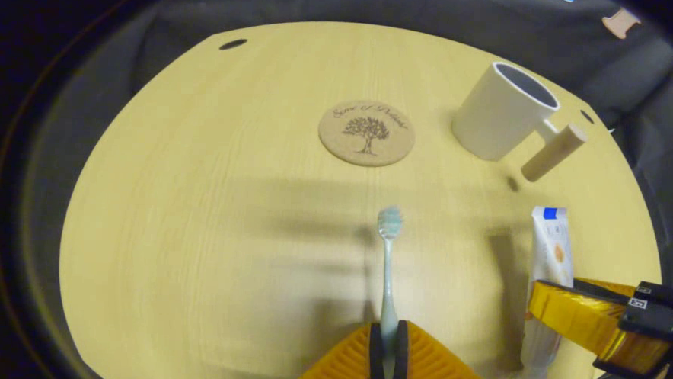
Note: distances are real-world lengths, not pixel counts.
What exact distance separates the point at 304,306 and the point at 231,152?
0.534 feet

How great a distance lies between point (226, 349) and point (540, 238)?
0.242 metres

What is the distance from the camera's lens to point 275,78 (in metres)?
0.285

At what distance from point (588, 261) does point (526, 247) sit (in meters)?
0.120

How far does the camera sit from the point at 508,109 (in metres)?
0.162

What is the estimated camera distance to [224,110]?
0.822 ft

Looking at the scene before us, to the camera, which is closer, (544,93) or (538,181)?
(544,93)

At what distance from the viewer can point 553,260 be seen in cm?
11.4

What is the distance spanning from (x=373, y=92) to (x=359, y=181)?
14.5 centimetres

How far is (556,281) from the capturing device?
0.107 meters

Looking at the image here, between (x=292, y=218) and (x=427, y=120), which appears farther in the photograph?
(x=427, y=120)

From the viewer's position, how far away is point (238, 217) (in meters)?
0.179

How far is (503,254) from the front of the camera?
0.545 feet

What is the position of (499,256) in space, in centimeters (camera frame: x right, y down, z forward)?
(13.7, 6.1, 16.5)

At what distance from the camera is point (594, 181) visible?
230mm

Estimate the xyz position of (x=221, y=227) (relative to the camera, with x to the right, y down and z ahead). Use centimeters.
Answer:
(-9.1, 2.9, 17.4)

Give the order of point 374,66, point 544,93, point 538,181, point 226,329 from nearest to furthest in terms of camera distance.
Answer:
point 226,329 → point 544,93 → point 538,181 → point 374,66

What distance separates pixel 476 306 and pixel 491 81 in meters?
0.221

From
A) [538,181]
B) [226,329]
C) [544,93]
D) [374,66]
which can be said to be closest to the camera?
[226,329]

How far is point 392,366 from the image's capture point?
0.089 metres

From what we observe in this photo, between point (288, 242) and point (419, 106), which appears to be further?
point (419, 106)

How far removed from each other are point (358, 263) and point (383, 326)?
55 mm

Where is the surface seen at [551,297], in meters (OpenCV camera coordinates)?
(0.130, 0.072, 0.091)
